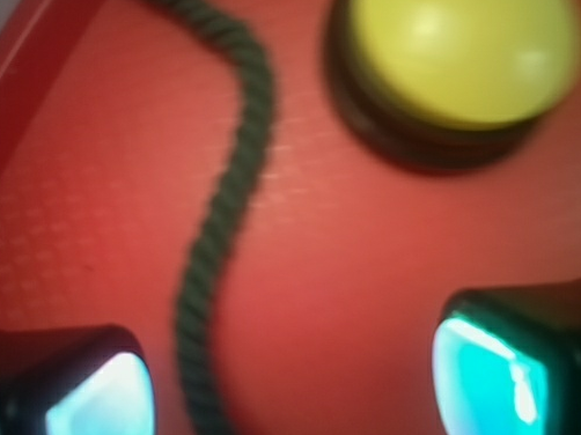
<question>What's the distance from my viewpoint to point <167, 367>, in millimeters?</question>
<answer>139 mm</answer>
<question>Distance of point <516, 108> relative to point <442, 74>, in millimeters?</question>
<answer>26 mm</answer>
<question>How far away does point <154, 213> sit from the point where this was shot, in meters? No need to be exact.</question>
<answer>0.14 m</answer>
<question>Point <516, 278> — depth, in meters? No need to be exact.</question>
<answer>0.15 m</answer>
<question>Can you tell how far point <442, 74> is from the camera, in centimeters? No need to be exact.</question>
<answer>11 cm</answer>
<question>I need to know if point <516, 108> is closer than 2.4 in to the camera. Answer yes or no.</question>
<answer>no</answer>
